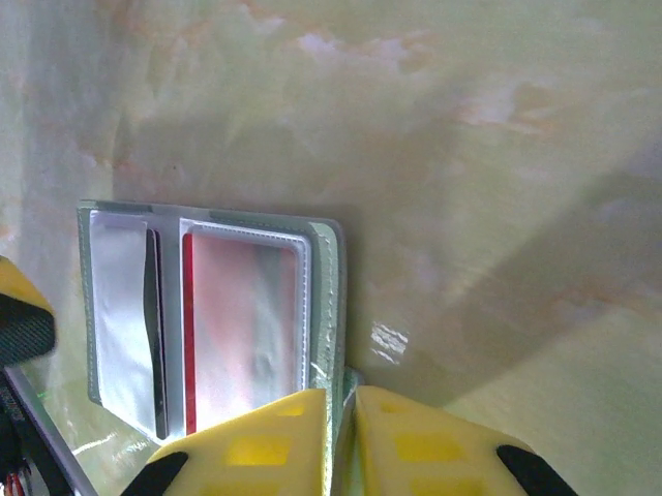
**Question:** depth from camera for the spot at pixel (371, 272)
Answer in millimeters. No need to be exact.
**Answer:** 106 millimetres

**Question:** How far apart are the open grey-teal card holder located at (332, 289) and the spot at pixel (23, 481) in real space, point to point in millimeters? No need to be exact.
**Answer:** 324 millimetres

**Question:** Between the spot at pixel (59, 181) and the spot at pixel (371, 272), what's the distance in millimeters? No need to be exact.
**Answer:** 216 millimetres

**Question:** What is the distance between the spot at pixel (156, 117) and the spot at pixel (536, 422), measured point to point in millimeters? No need to be exact.
**Answer:** 165 millimetres

**Question:** How far does the open grey-teal card holder located at (332, 289) lie from the point of view of this shot in millimeters? No need to be exact.
**Answer:** 105 millimetres

**Question:** From where this photo was taken, how far away is the spot at pixel (59, 181) in millimeters? No need to be exact.
**Answer:** 231 millimetres

**Question:** Give an estimate of the distance between the spot at pixel (253, 23) and the spot at pixel (331, 196). Answer in millimeters. No need to be exact.
**Answer:** 62 millimetres

